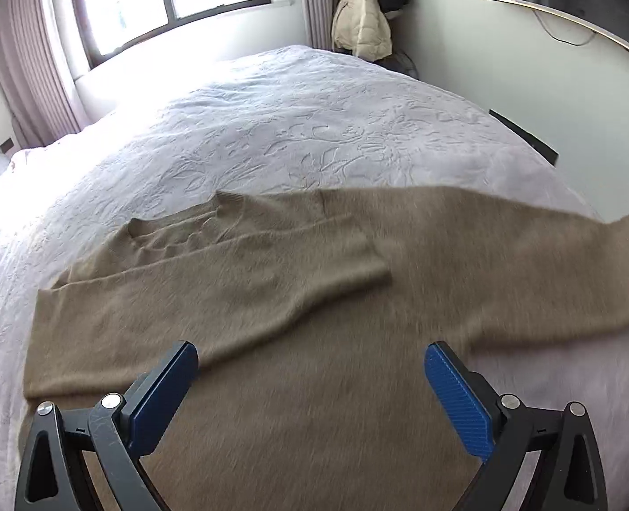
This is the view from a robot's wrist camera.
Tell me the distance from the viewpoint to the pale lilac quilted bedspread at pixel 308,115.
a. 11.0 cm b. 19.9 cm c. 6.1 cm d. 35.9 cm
d

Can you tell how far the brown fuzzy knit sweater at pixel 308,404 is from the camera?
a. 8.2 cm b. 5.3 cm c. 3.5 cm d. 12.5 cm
d

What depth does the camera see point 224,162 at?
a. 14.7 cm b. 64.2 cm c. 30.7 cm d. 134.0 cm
c

